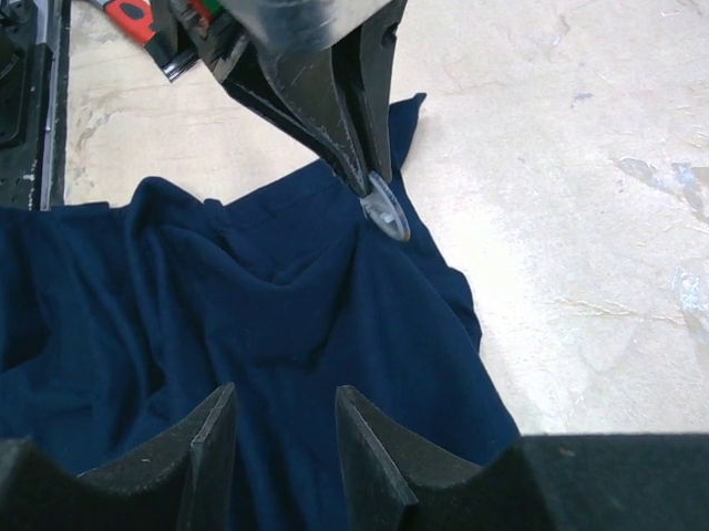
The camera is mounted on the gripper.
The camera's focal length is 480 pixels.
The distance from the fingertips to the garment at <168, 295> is 15.3 cm.
